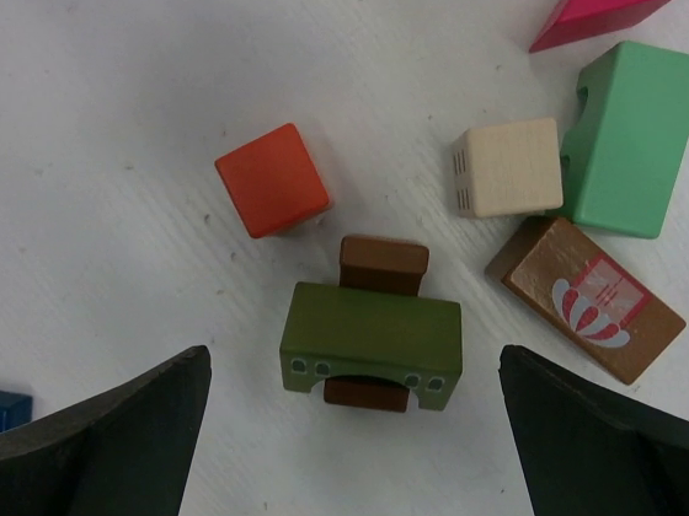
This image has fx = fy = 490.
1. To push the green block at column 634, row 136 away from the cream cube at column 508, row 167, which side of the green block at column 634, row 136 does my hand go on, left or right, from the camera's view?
left
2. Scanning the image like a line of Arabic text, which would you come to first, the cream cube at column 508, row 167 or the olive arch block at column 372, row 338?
the cream cube
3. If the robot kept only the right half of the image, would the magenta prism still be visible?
yes
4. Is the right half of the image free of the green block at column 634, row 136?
no
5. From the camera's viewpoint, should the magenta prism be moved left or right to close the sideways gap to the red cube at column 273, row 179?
left
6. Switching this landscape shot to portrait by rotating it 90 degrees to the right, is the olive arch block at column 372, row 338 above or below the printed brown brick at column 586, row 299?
above
